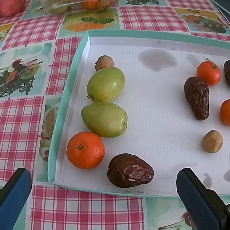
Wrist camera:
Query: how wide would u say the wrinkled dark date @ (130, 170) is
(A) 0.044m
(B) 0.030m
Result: A
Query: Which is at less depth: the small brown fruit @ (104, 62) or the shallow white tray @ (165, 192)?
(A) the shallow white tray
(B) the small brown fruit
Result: A
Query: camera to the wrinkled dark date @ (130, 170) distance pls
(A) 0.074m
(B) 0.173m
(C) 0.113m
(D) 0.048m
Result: B
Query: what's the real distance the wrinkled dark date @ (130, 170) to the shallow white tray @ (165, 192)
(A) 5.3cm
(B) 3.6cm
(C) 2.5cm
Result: A
